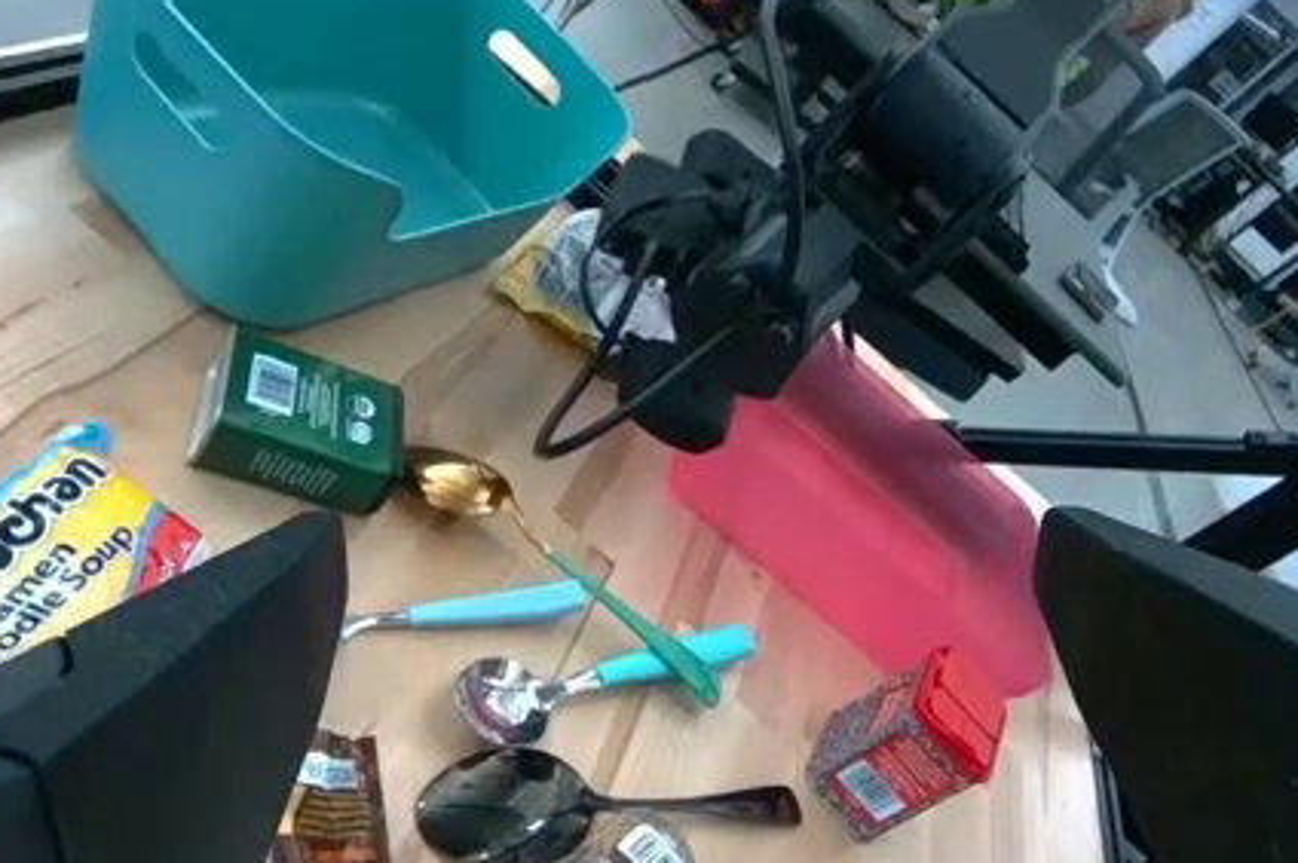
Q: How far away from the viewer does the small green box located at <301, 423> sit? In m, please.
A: 0.405 m
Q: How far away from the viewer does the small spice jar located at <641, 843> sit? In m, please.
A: 0.363 m
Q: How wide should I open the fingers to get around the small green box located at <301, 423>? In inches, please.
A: 3.3 in
